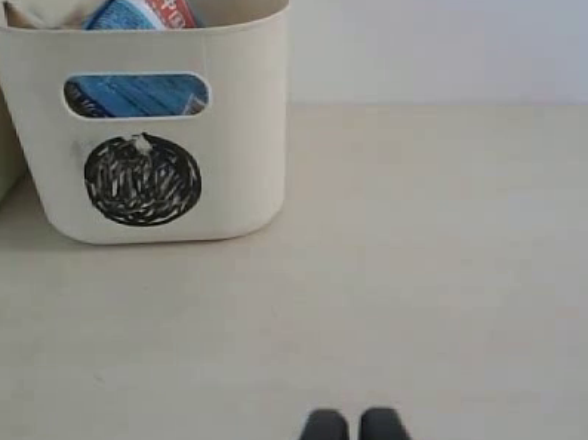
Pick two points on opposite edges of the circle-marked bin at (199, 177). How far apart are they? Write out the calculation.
Real size ≈ 15.8 cm
Opposite edges: (5, 91), (286, 91)
Size in the image = 286 - 5 = 281 px
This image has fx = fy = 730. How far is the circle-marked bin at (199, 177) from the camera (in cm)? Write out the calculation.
Depth = focal length × real size / size in the image = 730 × 15.8 / 281 = 41.0 cm
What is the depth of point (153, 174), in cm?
43.5
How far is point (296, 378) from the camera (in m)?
0.38
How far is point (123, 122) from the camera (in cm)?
41.2
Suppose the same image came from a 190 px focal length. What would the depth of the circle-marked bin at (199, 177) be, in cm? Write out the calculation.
Depth = focal length × real size / size in the image = 190 × 15.8 / 281 = 10.7 cm
